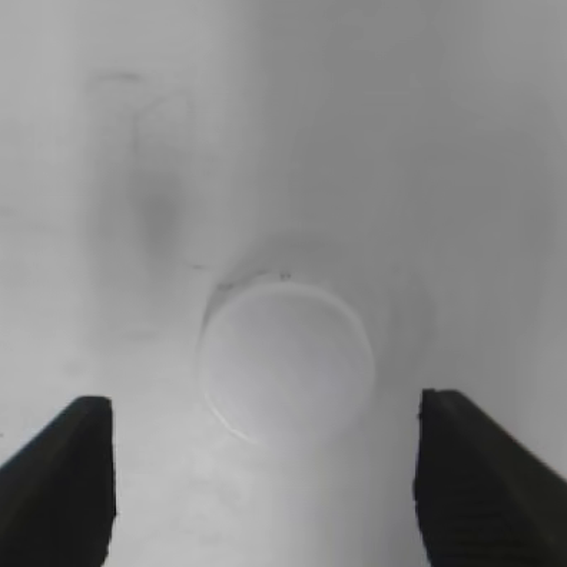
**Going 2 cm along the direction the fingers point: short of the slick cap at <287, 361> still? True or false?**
True.

